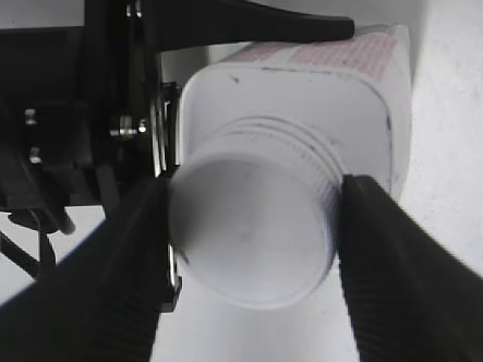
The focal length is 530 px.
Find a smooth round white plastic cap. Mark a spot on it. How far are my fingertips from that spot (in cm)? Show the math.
Where the fingertips would meet: pixel (256, 217), depth ≈ 12.1 cm
Smooth round white plastic cap: pixel (251, 236), depth ≈ 11.8 cm
Ahead = object depth - fingertip depth = 11.8 - 12.1 = -0.3 cm
Right of the fingertips ≈ -0.1 cm
Down from the fingertips ≈ 0.3 cm
Total distance = √(ahead² + right² + down²) = √((-0.3)² + (-0.1)² + 0.3²) = 0.4 cm
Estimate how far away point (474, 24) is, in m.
0.202
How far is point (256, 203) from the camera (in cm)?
11.5
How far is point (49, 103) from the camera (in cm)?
16.6
